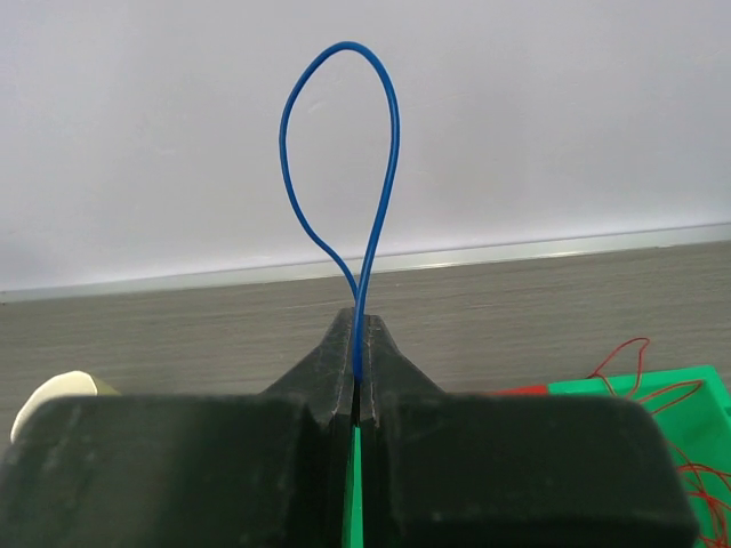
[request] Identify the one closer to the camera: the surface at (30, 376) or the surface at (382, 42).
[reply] the surface at (382, 42)
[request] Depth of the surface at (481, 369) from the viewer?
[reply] 17.7 in
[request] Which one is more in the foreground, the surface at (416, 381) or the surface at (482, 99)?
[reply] the surface at (416, 381)
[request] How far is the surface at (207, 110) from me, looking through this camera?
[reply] 16.6 in
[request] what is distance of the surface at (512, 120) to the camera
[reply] 16.1 in
